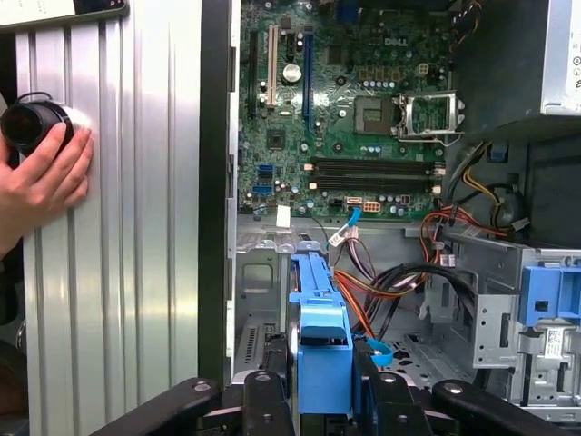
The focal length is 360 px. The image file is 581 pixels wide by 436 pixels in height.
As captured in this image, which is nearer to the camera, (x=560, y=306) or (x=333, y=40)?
(x=560, y=306)

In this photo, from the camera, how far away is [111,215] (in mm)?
427

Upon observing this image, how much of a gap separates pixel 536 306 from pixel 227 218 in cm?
25.3

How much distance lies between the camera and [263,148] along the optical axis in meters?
0.412

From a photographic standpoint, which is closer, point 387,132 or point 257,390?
point 257,390

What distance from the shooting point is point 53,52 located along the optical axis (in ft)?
1.346

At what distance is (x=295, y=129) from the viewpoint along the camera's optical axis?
41.2 centimetres

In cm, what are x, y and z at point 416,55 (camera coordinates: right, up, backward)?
(14.4, 19.1, -40.9)

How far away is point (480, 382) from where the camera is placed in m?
0.307

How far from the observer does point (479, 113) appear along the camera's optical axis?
1.193 feet

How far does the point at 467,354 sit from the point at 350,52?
1.145 ft

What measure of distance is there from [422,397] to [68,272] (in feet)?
1.457

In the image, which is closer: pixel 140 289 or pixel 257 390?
pixel 257 390

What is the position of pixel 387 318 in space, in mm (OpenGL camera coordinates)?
(118, -117, -438)

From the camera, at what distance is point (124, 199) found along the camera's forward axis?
1.398 ft

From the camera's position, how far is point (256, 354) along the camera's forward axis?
13.84 inches

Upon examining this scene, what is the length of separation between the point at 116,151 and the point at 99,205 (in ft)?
0.223
